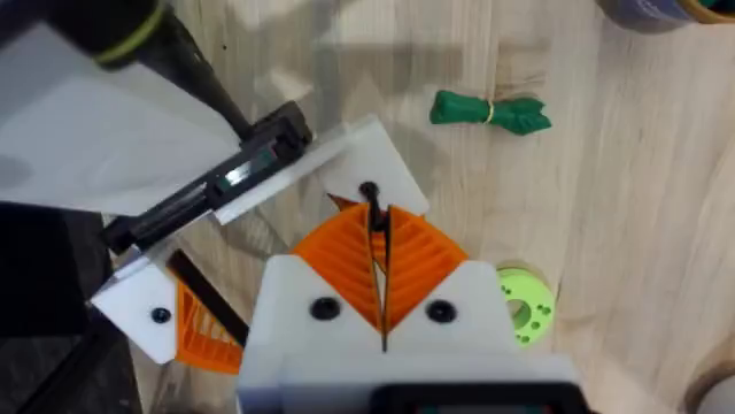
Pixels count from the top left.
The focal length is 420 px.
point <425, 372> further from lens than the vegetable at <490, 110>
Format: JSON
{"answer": false}
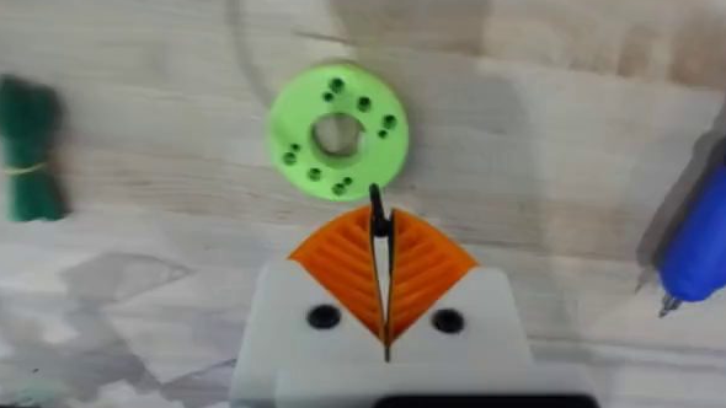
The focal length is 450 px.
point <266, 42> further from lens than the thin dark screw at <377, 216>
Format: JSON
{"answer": true}
